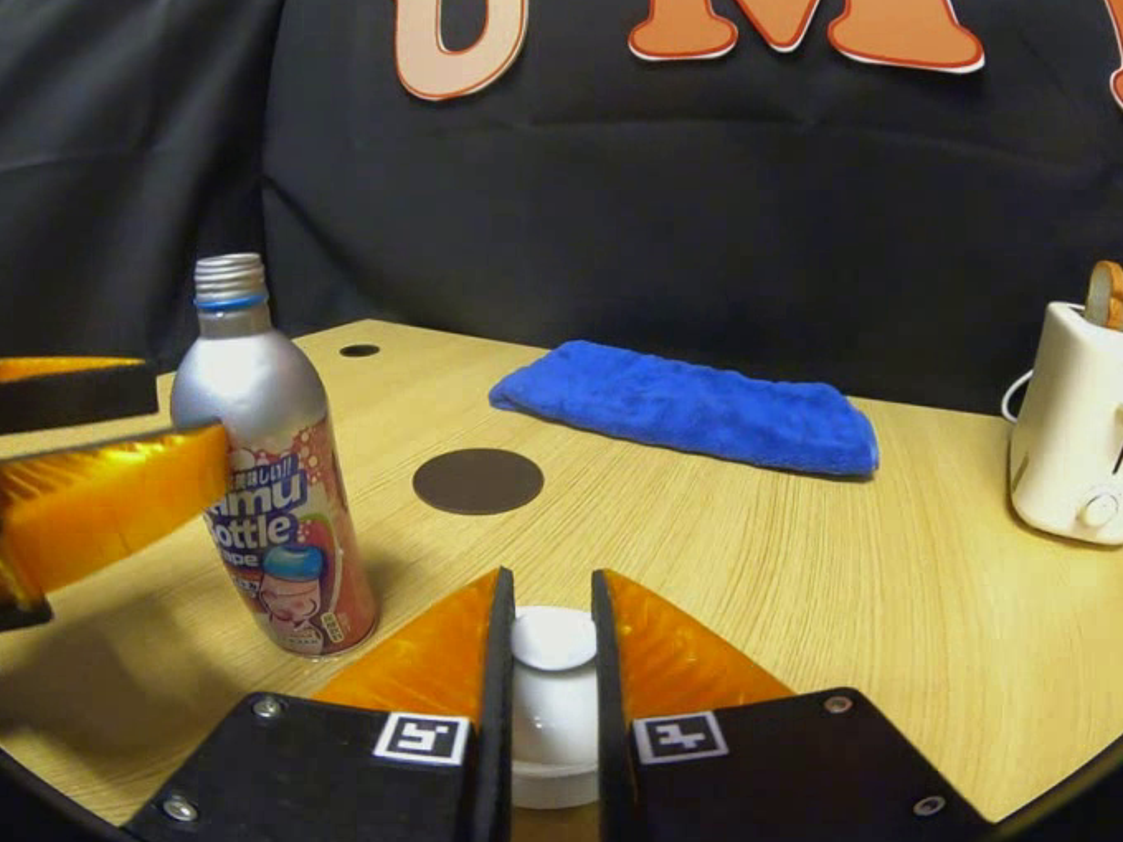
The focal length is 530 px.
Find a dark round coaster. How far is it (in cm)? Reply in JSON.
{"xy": [479, 481], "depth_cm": 37.8}
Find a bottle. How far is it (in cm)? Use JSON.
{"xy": [245, 378], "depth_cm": 15.8}
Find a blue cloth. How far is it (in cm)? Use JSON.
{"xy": [626, 395], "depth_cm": 50.9}
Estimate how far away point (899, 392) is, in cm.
46.4
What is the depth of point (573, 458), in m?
0.417
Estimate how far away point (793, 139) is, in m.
0.432
